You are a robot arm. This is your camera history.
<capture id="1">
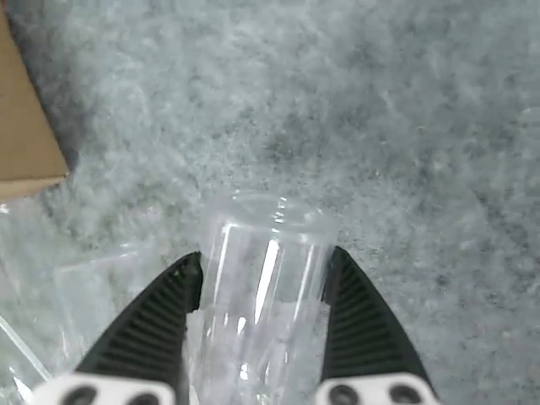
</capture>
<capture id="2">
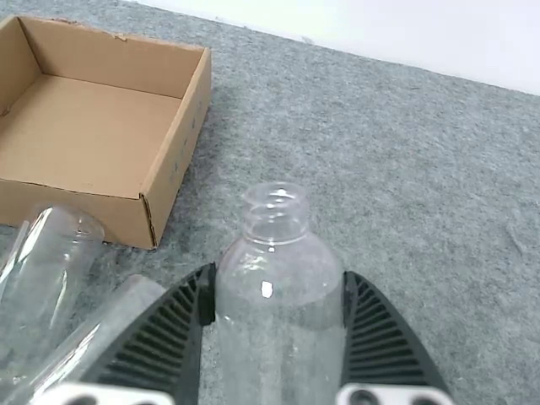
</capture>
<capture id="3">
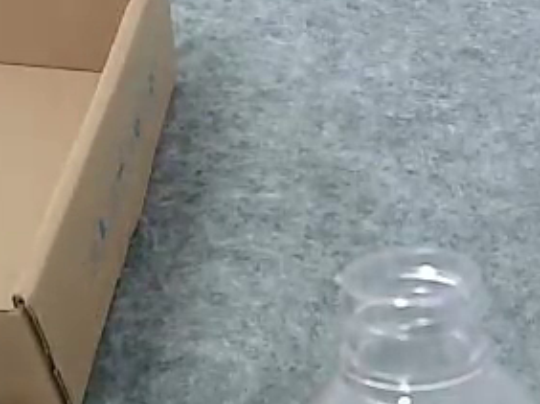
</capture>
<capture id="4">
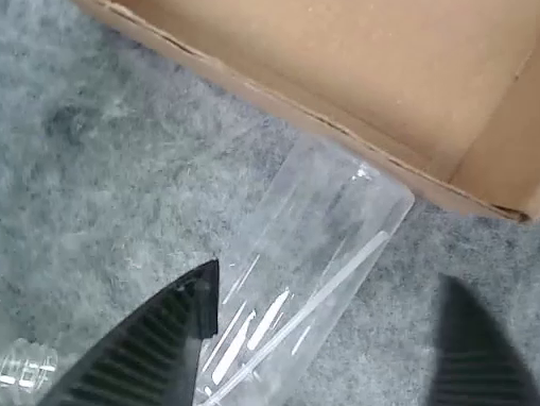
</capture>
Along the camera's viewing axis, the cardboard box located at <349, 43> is 0.19 m out.
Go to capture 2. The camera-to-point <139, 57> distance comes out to 0.31 m.
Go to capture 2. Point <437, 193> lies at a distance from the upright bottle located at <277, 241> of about 0.22 m.
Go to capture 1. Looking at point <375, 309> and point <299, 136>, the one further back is point <299, 136>.
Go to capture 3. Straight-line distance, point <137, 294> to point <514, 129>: 0.16 m.
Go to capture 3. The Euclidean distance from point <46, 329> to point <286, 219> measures 0.10 m.
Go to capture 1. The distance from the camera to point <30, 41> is 0.18 m.
